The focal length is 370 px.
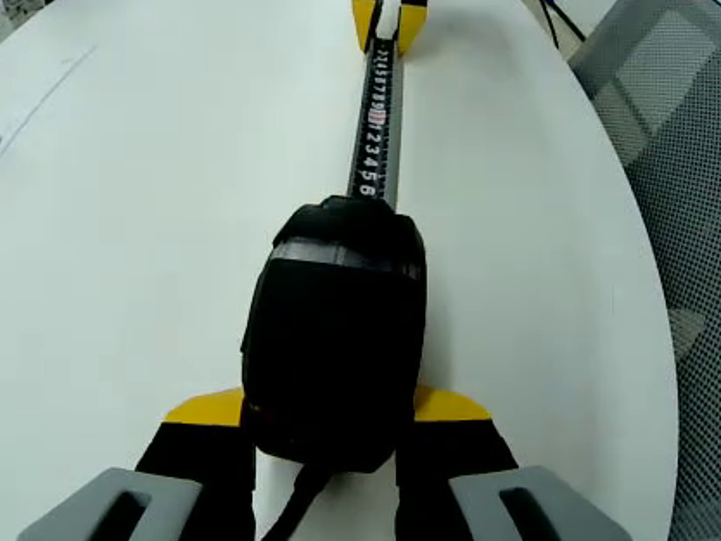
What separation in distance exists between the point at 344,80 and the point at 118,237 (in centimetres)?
19.9

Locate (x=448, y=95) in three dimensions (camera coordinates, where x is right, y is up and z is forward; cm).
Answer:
(6.8, 12.9, 24.6)

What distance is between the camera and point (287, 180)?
205 millimetres

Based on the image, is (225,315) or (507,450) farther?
(225,315)

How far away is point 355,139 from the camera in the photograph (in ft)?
0.700

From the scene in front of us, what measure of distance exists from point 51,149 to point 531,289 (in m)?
0.383

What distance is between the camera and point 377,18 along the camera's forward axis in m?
0.250

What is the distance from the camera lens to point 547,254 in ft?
0.605

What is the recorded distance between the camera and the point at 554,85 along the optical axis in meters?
0.262

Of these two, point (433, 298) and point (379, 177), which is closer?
point (433, 298)

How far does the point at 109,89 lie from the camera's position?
0.262 meters

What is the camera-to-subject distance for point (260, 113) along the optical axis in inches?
9.21

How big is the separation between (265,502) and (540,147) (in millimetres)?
262

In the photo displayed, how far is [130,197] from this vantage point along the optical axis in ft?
0.652

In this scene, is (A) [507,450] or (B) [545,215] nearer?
(A) [507,450]

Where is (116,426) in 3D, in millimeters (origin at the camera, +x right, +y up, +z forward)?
(-114, -80, 136)

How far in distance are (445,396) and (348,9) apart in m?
0.389

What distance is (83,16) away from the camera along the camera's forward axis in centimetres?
40.5

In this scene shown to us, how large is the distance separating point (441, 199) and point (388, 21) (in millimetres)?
235

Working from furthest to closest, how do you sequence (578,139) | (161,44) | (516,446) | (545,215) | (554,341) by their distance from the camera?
(161,44) > (578,139) > (545,215) > (554,341) > (516,446)

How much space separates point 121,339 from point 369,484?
13.7 centimetres

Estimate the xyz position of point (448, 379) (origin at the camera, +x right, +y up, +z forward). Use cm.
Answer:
(3.9, -4.9, 15.5)

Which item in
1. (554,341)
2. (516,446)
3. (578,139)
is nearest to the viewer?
(516,446)
